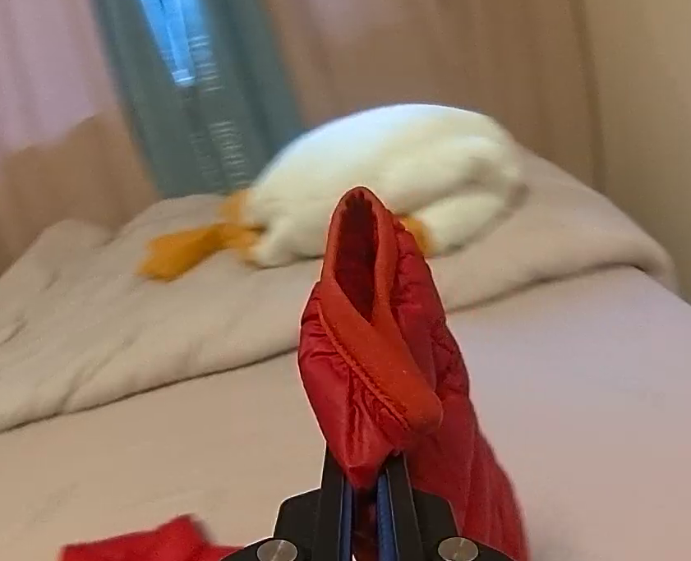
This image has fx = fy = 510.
Q1. How far from the camera would you say pixel (373, 125) is?
A1. about 32.8 inches

Q2. Depth reading at pixel (405, 347)?
A2. about 4.8 inches

Q3. Okay, how far behind pixel (223, 423) does pixel (679, 96) sit?
A3. about 11.7 inches

Q4. Which is closer: pixel (24, 218), pixel (575, 471)?
A4. pixel (575, 471)

Q5. Depth estimate for pixel (475, 64), please.
A5. about 51.2 inches

